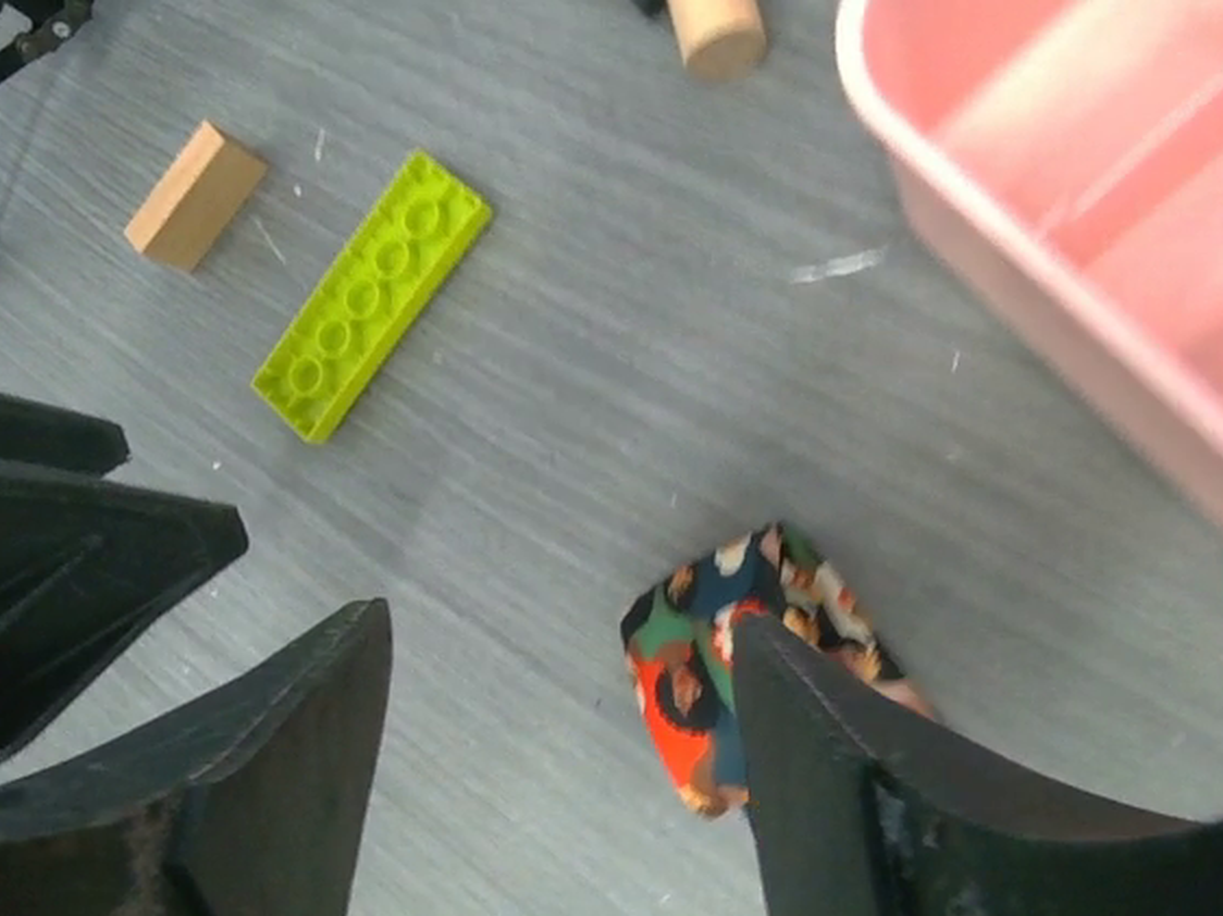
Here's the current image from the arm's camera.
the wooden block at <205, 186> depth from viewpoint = 32.3 cm
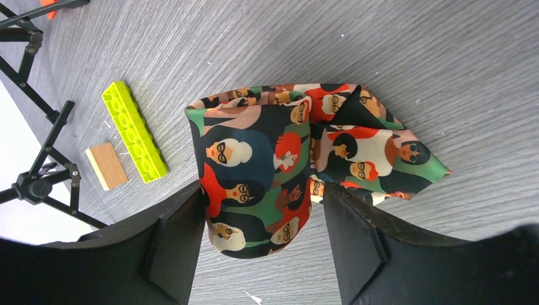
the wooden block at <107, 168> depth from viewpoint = 30.9 cm
